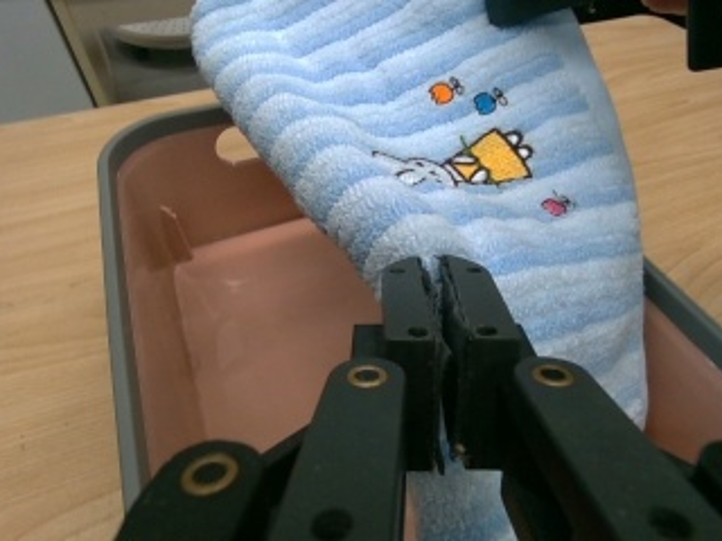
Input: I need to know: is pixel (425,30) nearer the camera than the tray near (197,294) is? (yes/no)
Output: yes
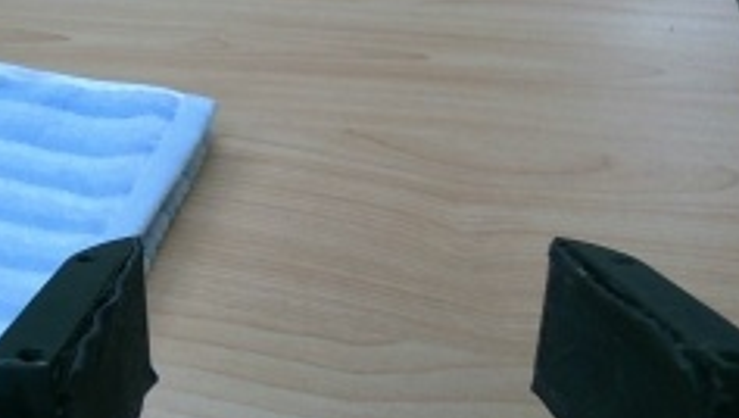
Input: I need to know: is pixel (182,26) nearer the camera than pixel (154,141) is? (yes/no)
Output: no
